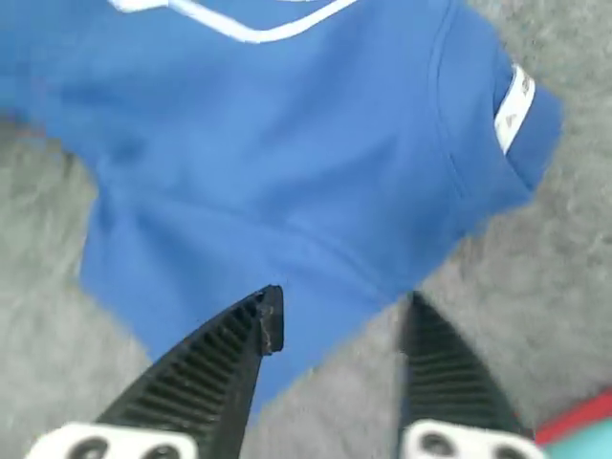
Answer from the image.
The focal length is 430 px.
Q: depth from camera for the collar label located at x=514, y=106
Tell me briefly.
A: From the lens, the collar label located at x=514, y=106 is about 20.6 centimetres away.
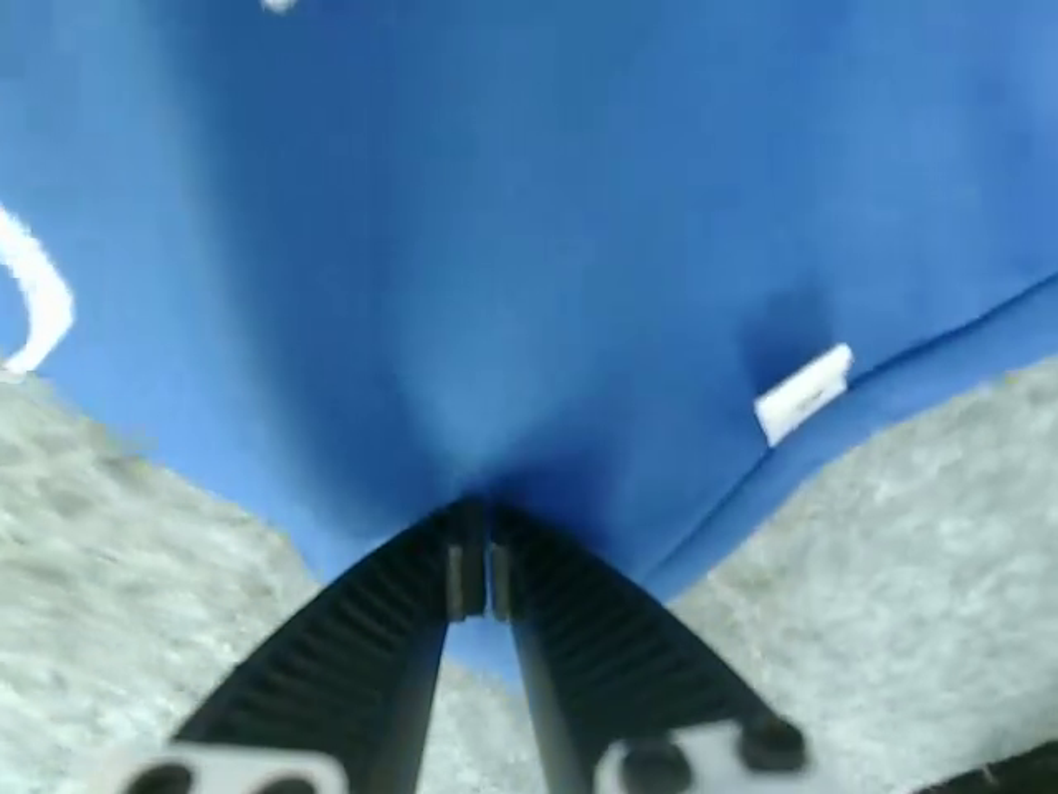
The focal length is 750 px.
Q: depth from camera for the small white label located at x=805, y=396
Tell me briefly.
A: From the lens, the small white label located at x=805, y=396 is about 12.3 centimetres away.
